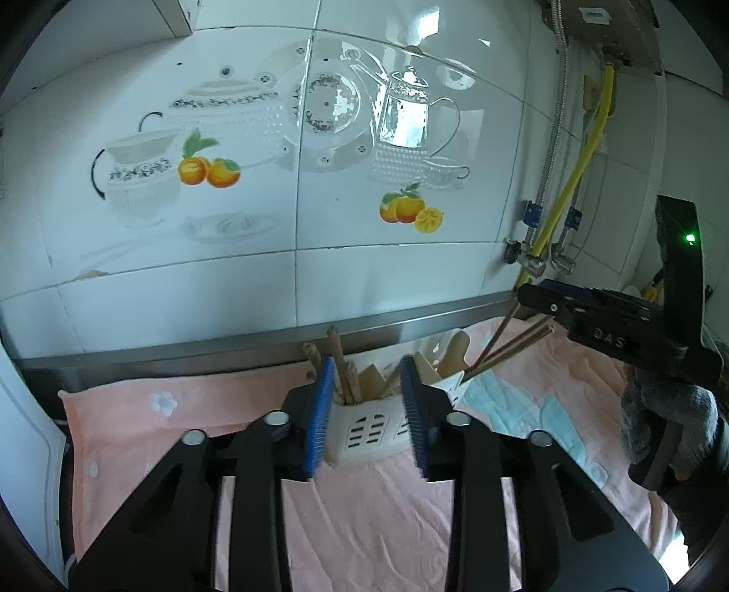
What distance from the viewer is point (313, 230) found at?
30.5 centimetres

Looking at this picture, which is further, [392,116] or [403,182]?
[403,182]

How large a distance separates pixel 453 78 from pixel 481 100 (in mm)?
57

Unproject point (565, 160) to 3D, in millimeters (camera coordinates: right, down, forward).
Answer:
(402, -273, 415)

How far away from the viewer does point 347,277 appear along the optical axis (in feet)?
1.173

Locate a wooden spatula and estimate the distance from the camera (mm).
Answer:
(455, 353), 358 mm

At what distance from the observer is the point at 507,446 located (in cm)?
6.8

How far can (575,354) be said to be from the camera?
48.3cm

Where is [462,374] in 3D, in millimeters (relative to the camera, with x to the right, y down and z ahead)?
(106, 88, 290)

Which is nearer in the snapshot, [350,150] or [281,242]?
[350,150]

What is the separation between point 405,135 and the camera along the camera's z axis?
0.285 m

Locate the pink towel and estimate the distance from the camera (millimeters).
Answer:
(182, 410), 295 millimeters

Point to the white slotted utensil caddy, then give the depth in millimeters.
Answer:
(372,428), 274 millimeters

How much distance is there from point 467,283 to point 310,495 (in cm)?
40.4

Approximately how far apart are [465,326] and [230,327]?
0.382m

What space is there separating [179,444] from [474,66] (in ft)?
1.465

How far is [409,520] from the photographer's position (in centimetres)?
24.7

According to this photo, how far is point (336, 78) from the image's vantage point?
222 millimetres

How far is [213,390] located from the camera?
12.02 inches

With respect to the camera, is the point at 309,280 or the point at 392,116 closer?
the point at 392,116
